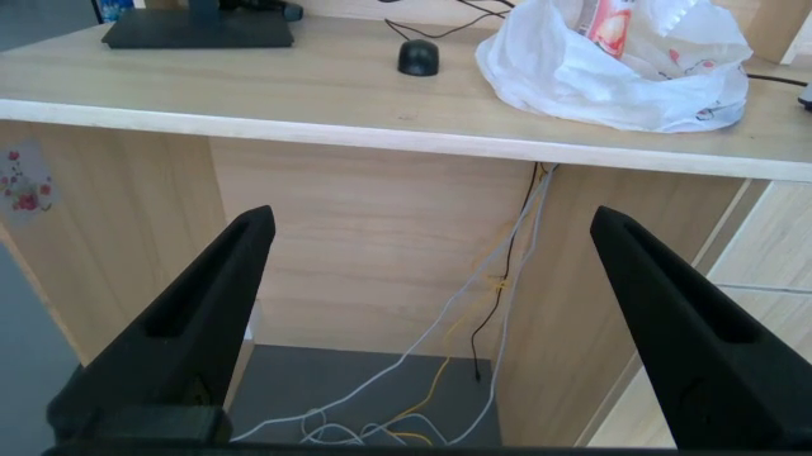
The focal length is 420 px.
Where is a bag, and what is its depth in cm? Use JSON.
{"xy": [673, 89], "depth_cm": 34.6}
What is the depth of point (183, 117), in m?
0.37
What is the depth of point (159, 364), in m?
0.07
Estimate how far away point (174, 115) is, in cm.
37.2
